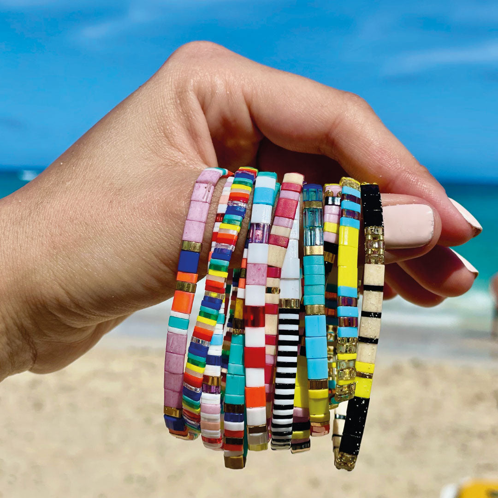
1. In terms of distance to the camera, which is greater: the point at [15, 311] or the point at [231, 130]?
the point at [231, 130]
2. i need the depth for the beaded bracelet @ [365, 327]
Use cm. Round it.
18 centimetres
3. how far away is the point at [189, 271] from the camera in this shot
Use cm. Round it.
18 centimetres
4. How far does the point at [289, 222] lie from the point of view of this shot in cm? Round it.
18 centimetres
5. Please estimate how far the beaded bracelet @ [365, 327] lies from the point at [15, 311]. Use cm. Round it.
9 centimetres
